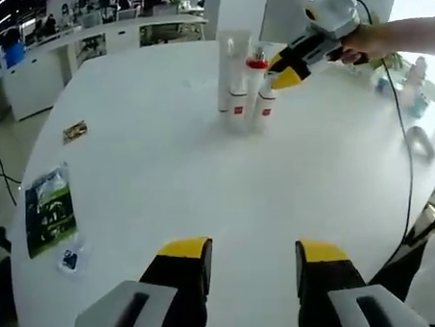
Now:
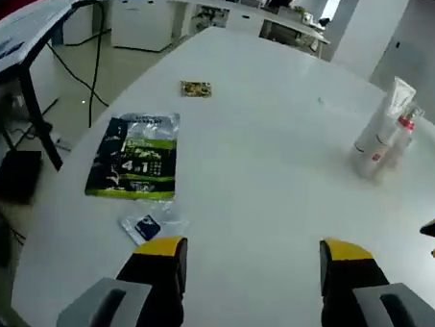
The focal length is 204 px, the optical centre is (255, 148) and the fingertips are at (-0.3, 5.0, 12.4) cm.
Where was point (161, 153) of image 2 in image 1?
[61, 199]
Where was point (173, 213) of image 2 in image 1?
[80, 240]
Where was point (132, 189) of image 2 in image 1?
[53, 237]
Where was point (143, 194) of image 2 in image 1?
[60, 237]
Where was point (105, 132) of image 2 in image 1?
[25, 205]
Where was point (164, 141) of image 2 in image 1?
[60, 189]
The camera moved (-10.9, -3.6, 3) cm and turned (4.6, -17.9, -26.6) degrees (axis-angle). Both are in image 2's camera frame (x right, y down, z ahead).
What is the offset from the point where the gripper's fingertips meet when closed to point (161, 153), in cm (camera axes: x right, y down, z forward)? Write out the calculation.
In image 1: (61, 199)
Lens distortion: too large to triangulate
Estimated depth ≈ 25.2 cm
Right of the camera ≈ -12.6 cm
Down from the camera ≈ 0.6 cm
Offset = (right, down, depth) - fingertips = (-12.6, 0.6, 25.2) - (-0.3, 5.0, 12.4) = (-12.3, -4.4, 12.8) cm
Between the fingers? no
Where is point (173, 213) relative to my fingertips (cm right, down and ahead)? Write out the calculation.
In image 1: (80, 240)
Lens distortion: too large to triangulate
Estimated depth ≈ 20.1 cm
Right of the camera ≈ -9.0 cm
Down from the camera ≈ 7.0 cm
Offset = (right, down, depth) - fingertips = (-9.0, 7.0, 20.1) - (-0.3, 5.0, 12.4) = (-8.7, 2.0, 7.7) cm
Between the fingers? no
